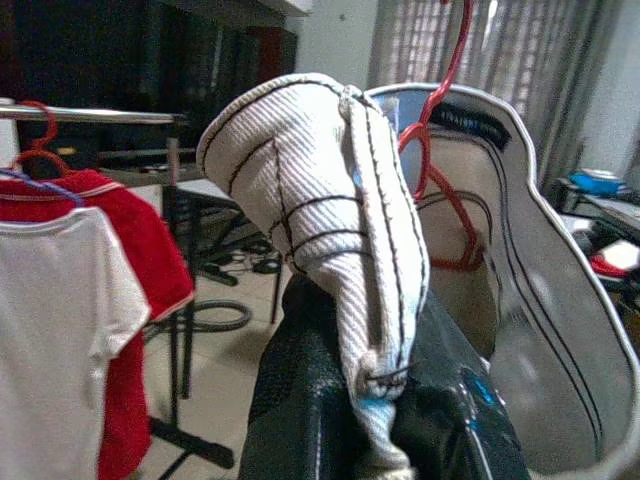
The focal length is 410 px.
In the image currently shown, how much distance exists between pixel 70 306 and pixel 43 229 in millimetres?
127

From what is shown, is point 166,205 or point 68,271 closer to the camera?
point 68,271

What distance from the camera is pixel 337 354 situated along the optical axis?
0.061m

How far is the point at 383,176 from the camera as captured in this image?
0.224 ft

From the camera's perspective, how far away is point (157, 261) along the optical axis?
2.305 feet

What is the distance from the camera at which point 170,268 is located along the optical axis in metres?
0.717

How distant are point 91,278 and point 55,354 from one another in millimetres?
138

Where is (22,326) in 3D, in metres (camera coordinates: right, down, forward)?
(-0.454, 0.121, 0.597)

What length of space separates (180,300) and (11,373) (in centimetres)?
26.7

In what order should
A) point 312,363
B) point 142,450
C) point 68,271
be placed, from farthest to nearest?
point 142,450 > point 68,271 > point 312,363

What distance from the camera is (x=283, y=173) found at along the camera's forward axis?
0.071 m

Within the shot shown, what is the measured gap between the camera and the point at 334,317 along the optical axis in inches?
2.52

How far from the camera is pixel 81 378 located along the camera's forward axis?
0.650 metres

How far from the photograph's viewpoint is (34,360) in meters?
0.619

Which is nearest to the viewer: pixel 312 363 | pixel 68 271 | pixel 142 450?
pixel 312 363

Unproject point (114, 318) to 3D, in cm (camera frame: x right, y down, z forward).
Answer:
(-33.2, 11.6, 63.1)

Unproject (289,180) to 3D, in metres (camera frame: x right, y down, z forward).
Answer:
(-0.006, -0.011, 0.070)

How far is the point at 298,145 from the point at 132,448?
3.068 feet

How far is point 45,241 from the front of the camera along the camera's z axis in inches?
22.25

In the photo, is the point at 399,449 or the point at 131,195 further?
the point at 131,195

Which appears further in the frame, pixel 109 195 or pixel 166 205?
pixel 166 205
